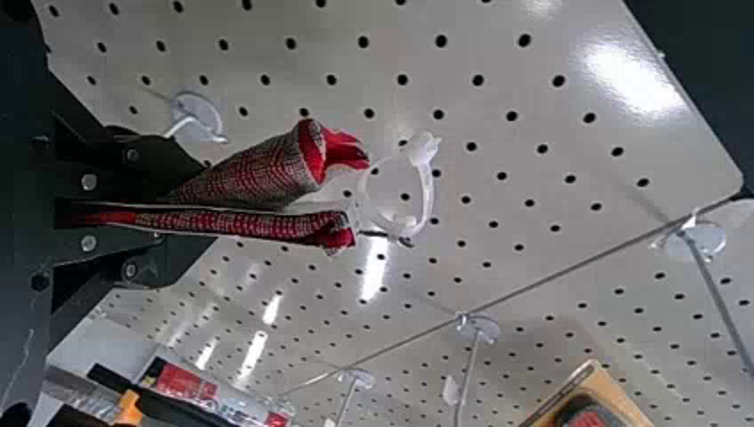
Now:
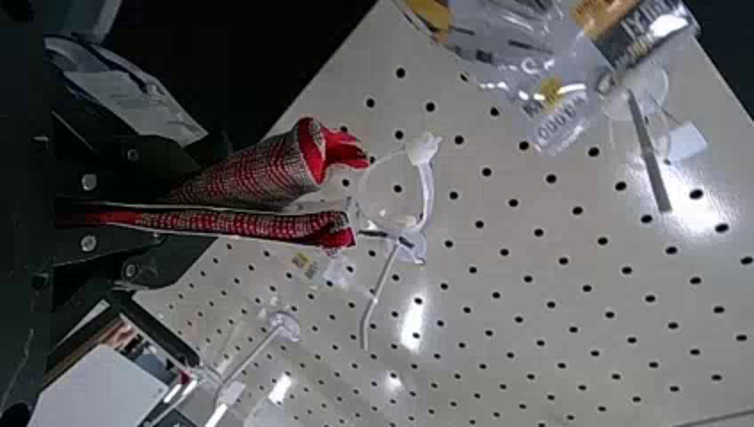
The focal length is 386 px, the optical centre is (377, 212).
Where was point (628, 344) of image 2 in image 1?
[464, 205]
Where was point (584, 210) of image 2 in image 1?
[371, 41]
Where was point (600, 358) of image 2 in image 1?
[441, 225]
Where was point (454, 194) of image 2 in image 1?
[225, 44]
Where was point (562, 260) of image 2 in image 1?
[368, 113]
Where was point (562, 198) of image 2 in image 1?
[342, 27]
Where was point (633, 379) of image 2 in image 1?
[479, 244]
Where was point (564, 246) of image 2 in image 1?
[364, 93]
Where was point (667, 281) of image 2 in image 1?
[484, 122]
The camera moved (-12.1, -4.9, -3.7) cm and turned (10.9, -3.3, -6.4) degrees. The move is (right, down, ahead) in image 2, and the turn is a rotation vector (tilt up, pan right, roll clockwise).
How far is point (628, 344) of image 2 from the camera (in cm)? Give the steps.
Match in image 1: (464, 205)
Lens distortion: small
With the camera's turn undone = (464, 205) rotated by (-10.9, 3.3, 6.4) degrees = (486, 291)
Shift in x = 486 - 628 = -142 px
Pixels from centre = 486 - 377 = 109 px
Depth = (focal length × move right - pixels from centre × move ahead) / shift = (386 × (-12.1) - 109 × (-3.7)) / (-142) = (-4670.6 - (-403.3)) / (-142) = -4267.3 / (-142) = 30.1 cm
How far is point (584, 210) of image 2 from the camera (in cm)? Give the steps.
Match in image 1: (371, 41)
Lens distortion: small
With the camera's turn undone = (371, 41) rotated by (-10.9, 3.3, 6.4) degrees = (407, 124)
Shift in x = 407 - 584 = -177 px
Pixels from centre = 407 - 377 = 30 px
Depth = (focal length × move right - pixels from centre × move ahead) / shift = (386 × (-12.1) - 30 × (-3.7)) / (-177) = (-4670.6 - (-111)) / (-177) = -4559.6 / (-177) = 25.8 cm
